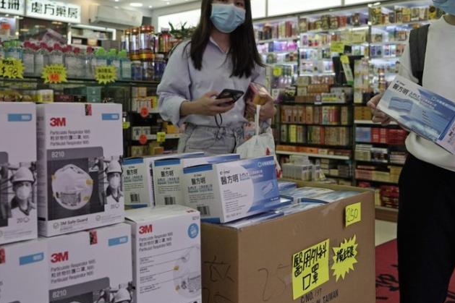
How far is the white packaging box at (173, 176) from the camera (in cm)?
130.1
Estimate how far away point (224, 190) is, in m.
1.190
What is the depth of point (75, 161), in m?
0.978
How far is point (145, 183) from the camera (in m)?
1.349
